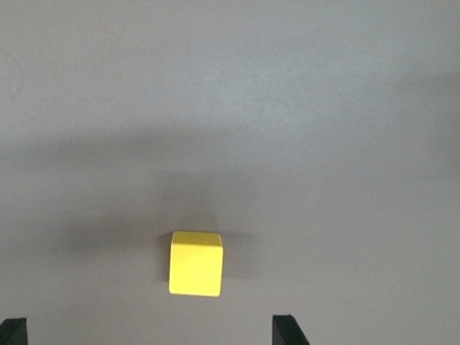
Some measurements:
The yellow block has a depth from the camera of 394 millimeters.
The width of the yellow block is 49 millimeters.
